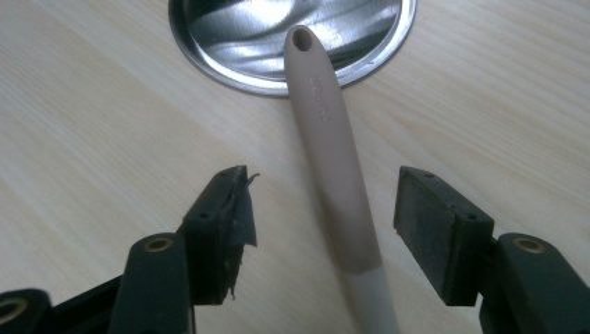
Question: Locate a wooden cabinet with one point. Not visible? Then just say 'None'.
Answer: None

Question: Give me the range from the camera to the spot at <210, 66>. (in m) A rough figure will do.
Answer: 0.17

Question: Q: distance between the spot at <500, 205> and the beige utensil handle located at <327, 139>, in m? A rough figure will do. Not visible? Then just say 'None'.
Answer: 0.09

